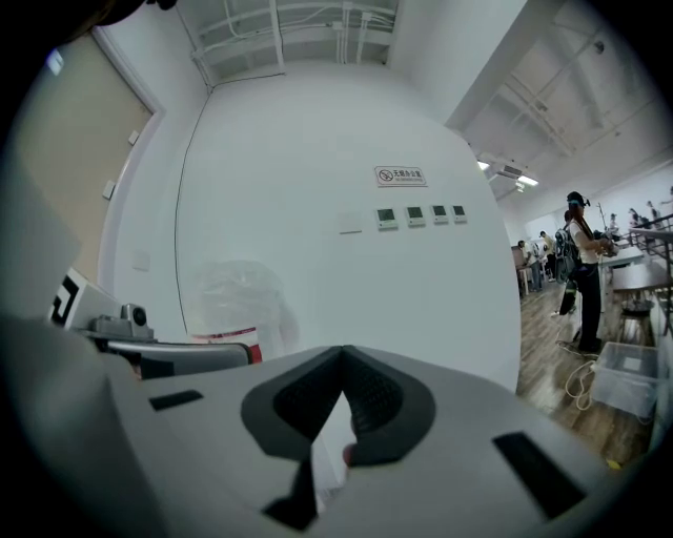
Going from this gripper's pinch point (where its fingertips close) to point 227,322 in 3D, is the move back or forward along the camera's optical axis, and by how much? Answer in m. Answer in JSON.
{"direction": "forward", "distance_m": 0.185}

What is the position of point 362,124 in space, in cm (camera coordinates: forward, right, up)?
(68.5, 11.9, 79.3)

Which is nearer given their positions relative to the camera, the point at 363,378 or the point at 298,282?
the point at 363,378

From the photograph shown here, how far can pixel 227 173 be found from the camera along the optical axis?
0.59 m

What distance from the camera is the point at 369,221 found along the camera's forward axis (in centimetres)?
60.3

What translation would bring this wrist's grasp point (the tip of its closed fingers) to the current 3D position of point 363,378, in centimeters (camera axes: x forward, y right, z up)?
(-2.8, 2.0, -0.9)

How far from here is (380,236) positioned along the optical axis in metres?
0.60

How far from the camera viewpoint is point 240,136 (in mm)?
627

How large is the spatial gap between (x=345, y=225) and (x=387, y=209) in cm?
19.2

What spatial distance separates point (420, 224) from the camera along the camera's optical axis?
24.33 inches

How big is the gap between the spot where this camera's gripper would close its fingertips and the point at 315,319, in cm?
45.6

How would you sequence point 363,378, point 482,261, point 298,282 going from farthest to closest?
point 482,261 > point 298,282 > point 363,378

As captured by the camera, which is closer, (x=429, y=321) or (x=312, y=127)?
(x=429, y=321)

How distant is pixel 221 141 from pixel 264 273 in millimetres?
907

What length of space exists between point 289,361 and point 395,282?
0.56 metres

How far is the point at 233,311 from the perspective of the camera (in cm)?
30.2

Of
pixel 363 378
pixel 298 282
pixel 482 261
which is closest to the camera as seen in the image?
pixel 363 378

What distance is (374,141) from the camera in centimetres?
66.9

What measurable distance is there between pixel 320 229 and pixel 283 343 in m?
0.44

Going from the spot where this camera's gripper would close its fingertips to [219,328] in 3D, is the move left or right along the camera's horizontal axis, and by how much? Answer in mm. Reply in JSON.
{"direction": "left", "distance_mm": 255}

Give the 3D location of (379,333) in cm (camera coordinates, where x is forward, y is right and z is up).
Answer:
(54.7, 14.1, -23.5)

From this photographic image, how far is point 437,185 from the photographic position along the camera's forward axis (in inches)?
25.80

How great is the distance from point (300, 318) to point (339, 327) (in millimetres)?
140

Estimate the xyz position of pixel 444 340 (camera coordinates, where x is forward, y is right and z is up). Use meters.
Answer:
(0.559, 0.432, -0.299)

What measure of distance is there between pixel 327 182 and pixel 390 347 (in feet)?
2.31

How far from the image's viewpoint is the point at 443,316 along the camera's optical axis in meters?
0.57

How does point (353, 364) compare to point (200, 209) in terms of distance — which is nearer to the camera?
point (353, 364)
